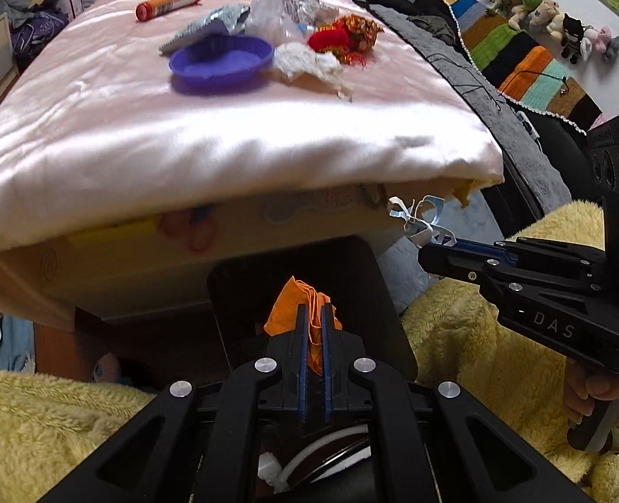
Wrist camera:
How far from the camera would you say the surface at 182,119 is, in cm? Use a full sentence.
The distance from the camera to the surface at 182,119 is 13.1 cm.
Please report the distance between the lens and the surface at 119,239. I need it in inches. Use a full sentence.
The surface at 119,239 appears at a camera distance of 9.5 in.
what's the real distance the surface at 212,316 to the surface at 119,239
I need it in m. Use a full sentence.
The actual distance between the surface at 212,316 and the surface at 119,239 is close to 0.259 m.
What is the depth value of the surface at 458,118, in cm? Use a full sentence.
The camera sees the surface at 458,118 at a depth of 21.7 cm.
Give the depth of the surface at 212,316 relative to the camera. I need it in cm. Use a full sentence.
The distance between the lens and the surface at 212,316 is 46.5 cm.
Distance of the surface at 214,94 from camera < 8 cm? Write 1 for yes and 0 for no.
0
